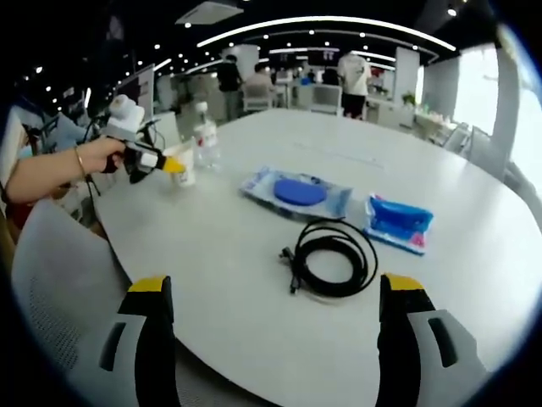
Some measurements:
**Question:** Estimate the camera's range to the spot at pixel column 151, row 275.
**Answer:** 8.2 inches

**Question:** Quick one: depth of the spot at pixel column 245, row 47?
**Answer:** 120.8 inches

**Question:** Determine whether the spot at pixel column 280, row 235 is positioned farther from the camera than the spot at pixel column 345, row 73.
**Answer:** no

**Question:** What's the straight distance from the spot at pixel column 345, row 73 over to the spot at pixel column 151, row 275?
**Answer:** 113.2 inches

**Question:** Tell me if the spot at pixel column 390, row 218 is beyond 7 inches from the camera.
**Answer:** yes

**Question:** Estimate depth: the spot at pixel column 138, row 234.
**Answer:** 10.7 inches

